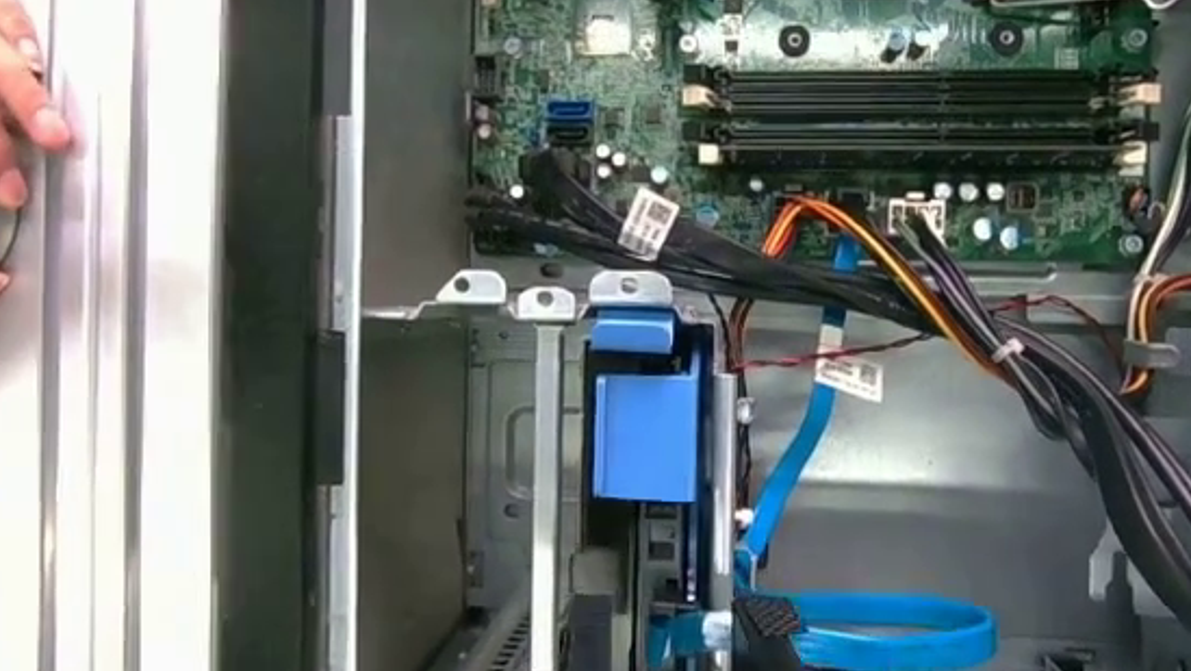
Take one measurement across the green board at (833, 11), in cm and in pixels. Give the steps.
Actual span ≈ 24.5 cm
Opposite edges: (479, 1), (1149, 21)
Span in the image = √((1149 − 479)² + (21 − 1)²) = 670 px
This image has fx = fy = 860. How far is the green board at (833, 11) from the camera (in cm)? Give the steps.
Distance = focal length × actual span / span in the image = 860 × 24.5 / 670 = 31.4 cm
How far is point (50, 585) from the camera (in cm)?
37.6
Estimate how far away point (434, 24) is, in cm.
26.7
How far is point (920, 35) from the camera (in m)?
0.310
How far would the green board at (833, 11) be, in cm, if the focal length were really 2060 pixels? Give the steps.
Distance = focal length × actual span / span in the image = 2060 × 24.5 / 670 = 75.3 cm
